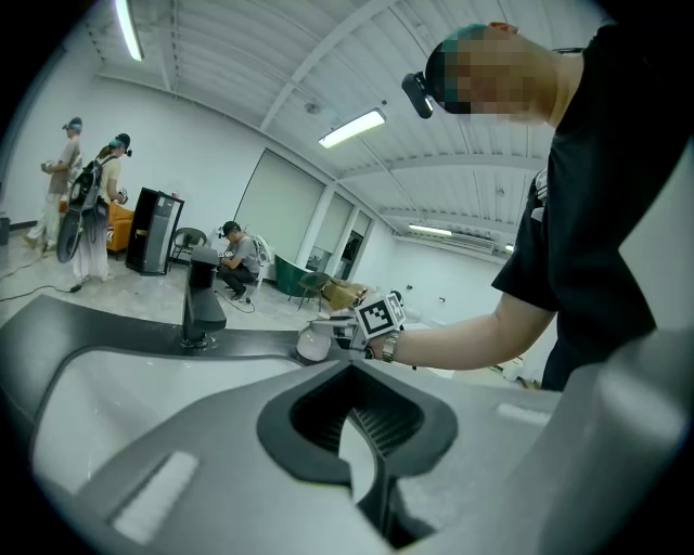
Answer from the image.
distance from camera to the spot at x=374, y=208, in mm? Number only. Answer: 4054
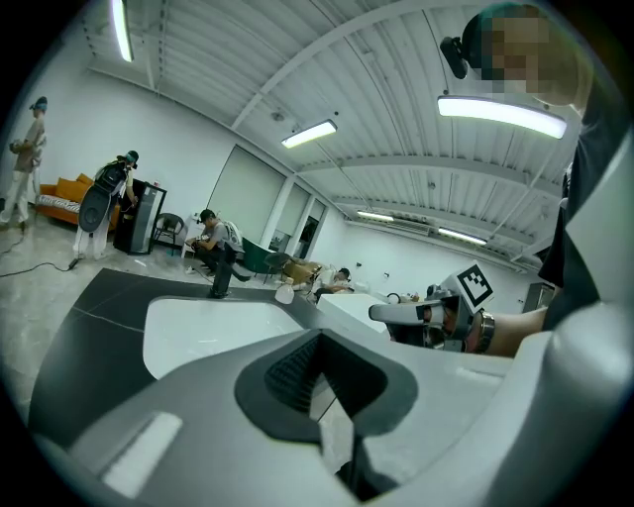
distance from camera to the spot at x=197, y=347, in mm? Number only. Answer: 278
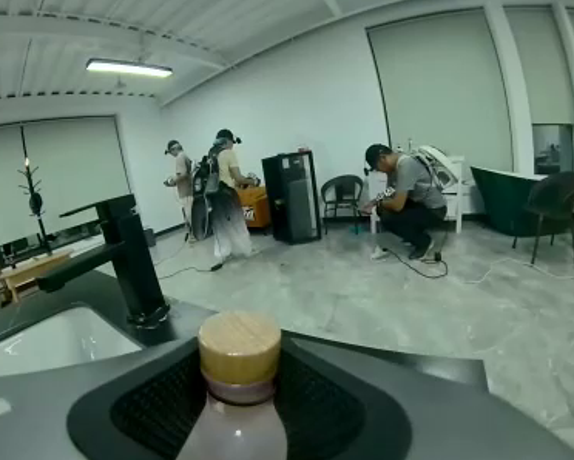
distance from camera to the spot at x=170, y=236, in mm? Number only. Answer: 3943
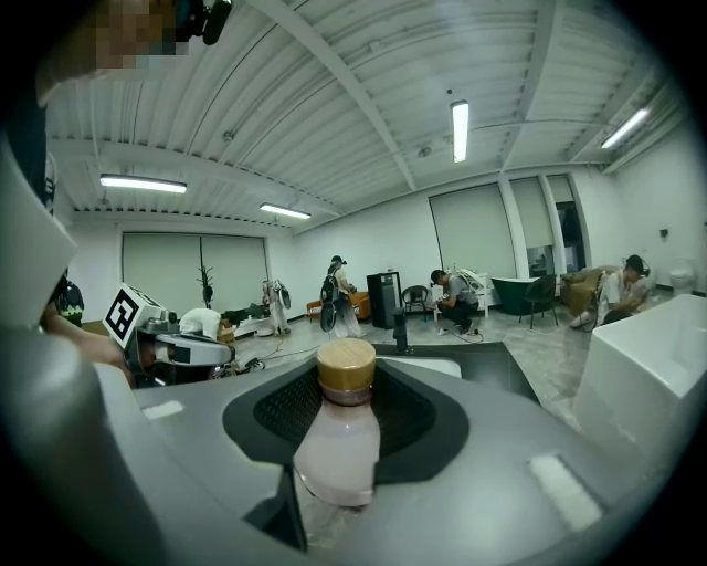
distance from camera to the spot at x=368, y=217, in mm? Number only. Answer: 3899
